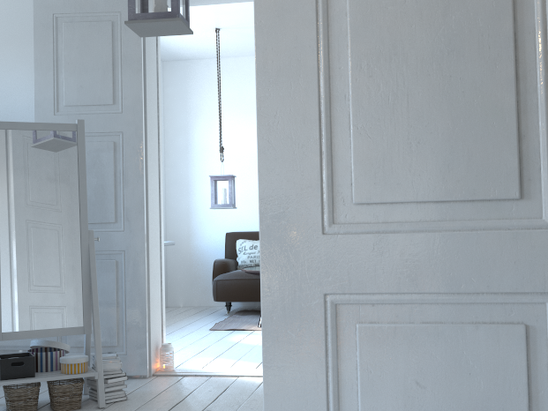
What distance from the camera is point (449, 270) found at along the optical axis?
145cm

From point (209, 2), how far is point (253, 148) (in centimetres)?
391

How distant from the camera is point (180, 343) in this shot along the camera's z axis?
6.07 meters

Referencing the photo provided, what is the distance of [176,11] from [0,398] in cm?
242

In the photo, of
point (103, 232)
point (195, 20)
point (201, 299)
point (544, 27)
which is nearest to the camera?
point (544, 27)

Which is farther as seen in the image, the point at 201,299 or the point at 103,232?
the point at 201,299

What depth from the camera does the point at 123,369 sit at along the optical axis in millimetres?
4681

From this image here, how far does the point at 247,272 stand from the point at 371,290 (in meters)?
5.66

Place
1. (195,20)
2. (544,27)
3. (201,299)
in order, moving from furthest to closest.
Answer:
(201,299) → (195,20) → (544,27)

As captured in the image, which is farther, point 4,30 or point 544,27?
point 4,30

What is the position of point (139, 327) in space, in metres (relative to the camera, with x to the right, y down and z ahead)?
(-0.80, 0.73, 4.69)

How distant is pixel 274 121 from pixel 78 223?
282 cm

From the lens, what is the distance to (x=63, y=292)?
13.2 feet

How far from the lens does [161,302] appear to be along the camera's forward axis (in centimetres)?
502

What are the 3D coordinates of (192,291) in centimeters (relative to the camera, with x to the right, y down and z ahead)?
(-92, 97, 884)

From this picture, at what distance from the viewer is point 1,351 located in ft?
16.1

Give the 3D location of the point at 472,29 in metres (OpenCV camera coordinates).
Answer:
(0.37, -0.33, 1.45)

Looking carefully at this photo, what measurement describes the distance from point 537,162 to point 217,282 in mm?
6548

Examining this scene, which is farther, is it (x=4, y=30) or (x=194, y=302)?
(x=194, y=302)

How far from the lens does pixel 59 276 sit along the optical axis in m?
4.04

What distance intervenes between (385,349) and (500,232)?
30cm

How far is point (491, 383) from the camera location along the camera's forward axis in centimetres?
143

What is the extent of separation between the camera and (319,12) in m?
1.50
